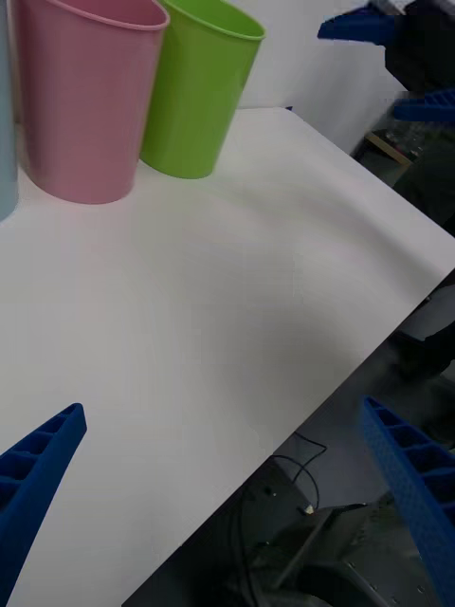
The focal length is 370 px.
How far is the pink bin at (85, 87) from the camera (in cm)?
42.6
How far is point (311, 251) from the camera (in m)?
0.63
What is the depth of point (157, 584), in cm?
80.0
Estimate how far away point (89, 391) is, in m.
0.36
